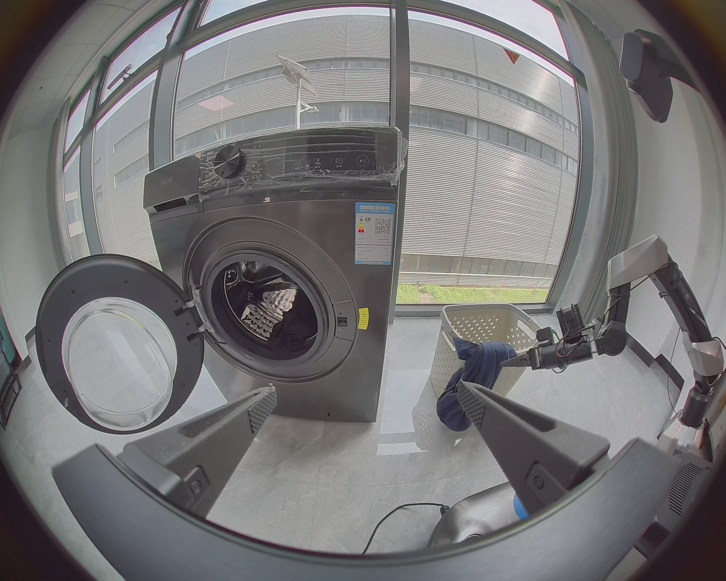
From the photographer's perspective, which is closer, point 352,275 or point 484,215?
point 352,275

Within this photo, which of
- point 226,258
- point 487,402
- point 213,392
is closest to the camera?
point 487,402

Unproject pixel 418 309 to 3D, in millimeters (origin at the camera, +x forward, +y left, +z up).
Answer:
(1263, -369, -126)

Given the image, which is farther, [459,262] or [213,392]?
[459,262]

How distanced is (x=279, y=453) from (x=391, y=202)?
0.788m

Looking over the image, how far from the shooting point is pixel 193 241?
1.116ft

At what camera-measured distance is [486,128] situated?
0.781 meters

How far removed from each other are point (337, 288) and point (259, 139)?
311mm

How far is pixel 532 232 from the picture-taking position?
3.474ft

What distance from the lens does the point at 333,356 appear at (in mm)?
468

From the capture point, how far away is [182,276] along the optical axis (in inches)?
14.97

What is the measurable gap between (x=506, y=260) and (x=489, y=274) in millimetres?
162

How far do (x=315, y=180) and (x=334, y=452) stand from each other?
0.751 m

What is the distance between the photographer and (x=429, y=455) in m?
0.508

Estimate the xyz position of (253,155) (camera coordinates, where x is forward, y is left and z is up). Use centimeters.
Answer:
(26.8, 18.7, 23.1)

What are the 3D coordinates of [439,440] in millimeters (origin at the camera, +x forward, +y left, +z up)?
(557, -270, -528)

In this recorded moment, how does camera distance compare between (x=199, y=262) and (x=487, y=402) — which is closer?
(x=487, y=402)

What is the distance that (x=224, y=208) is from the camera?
1.009 feet

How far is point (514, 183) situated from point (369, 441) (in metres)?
1.527

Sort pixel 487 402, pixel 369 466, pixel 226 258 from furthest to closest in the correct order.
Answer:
pixel 369 466, pixel 226 258, pixel 487 402

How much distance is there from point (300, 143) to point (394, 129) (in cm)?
15.4

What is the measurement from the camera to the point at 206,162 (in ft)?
0.877

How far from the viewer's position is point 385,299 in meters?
0.390
